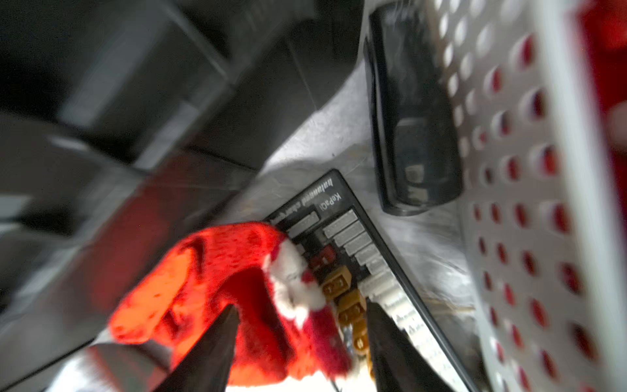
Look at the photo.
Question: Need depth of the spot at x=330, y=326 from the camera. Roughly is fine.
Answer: approx. 9 cm

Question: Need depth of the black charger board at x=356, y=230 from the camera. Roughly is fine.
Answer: approx. 12 cm

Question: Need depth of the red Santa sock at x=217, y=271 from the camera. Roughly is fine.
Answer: approx. 11 cm

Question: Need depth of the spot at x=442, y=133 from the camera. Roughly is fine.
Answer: approx. 9 cm

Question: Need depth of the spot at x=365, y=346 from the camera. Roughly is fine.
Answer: approx. 8 cm

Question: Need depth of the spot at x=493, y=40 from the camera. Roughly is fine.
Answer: approx. 7 cm

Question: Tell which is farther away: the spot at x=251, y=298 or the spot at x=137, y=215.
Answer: the spot at x=251, y=298

